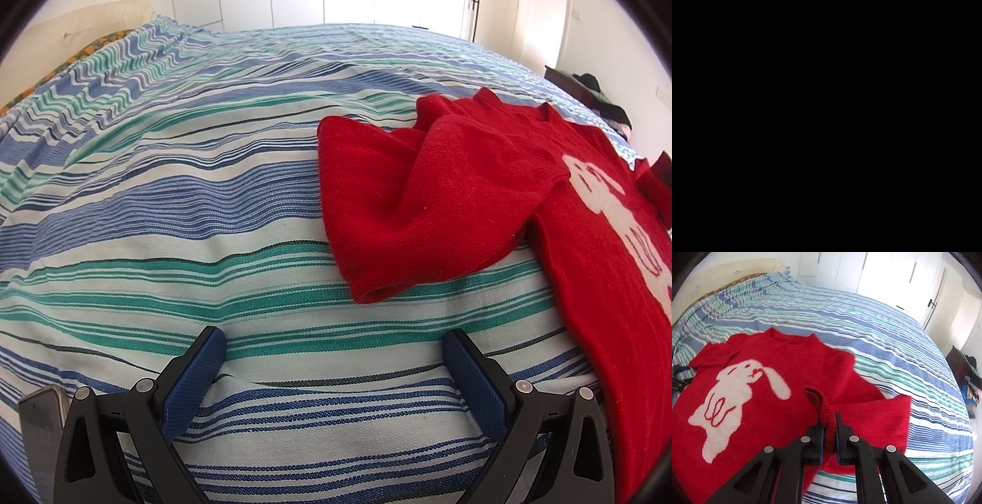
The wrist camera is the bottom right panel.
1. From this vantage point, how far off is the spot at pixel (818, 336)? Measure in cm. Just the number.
29.1
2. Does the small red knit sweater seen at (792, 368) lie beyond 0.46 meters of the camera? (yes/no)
No.
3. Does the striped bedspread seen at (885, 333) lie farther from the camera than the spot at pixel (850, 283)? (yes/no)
No.
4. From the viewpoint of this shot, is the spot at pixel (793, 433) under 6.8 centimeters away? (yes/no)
No.
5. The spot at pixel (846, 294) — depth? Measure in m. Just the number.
0.866
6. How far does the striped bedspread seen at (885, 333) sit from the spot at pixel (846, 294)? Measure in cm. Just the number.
79.8
